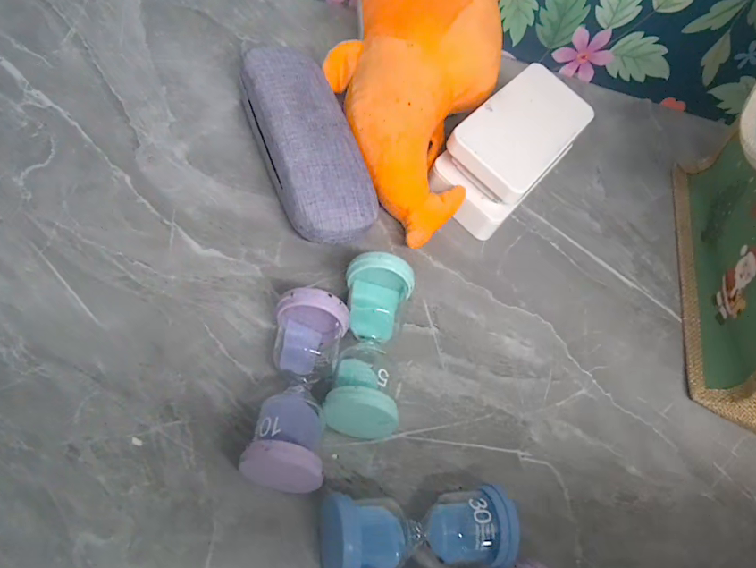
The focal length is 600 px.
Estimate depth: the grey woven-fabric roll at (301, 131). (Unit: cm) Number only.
39.7
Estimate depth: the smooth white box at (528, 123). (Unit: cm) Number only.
45.1
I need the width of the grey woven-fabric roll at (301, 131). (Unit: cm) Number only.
6.1
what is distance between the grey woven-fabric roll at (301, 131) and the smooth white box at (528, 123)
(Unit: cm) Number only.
17.5
